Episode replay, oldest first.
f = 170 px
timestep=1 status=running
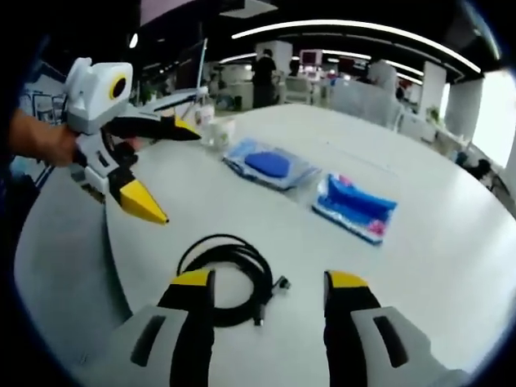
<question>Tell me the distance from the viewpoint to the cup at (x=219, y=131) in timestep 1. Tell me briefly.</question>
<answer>About 412 mm from the camera.</answer>
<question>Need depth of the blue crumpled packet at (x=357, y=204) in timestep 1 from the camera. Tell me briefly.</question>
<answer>Looks like 244 mm.</answer>
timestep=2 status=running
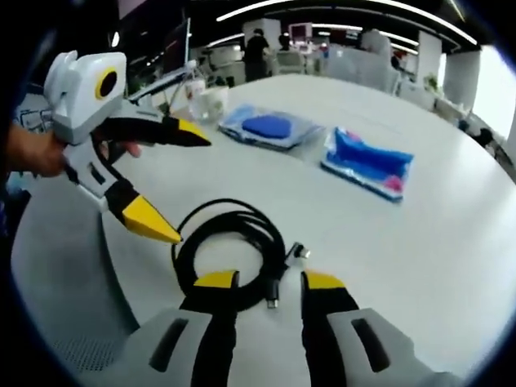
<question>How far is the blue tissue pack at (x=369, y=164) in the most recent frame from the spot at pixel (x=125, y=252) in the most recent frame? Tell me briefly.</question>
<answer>Around 362 mm, point to point.</answer>
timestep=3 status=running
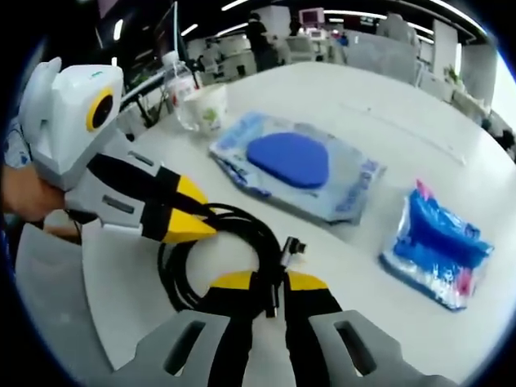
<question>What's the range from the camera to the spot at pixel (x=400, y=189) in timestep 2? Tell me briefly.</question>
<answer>The depth is 174 mm.</answer>
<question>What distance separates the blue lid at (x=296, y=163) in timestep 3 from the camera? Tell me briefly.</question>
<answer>It's about 184 mm away.</answer>
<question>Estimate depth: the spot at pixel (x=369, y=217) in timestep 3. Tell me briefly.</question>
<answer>Maybe 139 mm.</answer>
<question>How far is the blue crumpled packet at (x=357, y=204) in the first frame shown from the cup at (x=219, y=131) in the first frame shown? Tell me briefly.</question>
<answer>approx 352 mm</answer>
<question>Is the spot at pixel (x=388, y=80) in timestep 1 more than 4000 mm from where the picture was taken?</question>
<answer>No.</answer>
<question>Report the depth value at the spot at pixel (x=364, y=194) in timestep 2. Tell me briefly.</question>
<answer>Roughly 190 mm.</answer>
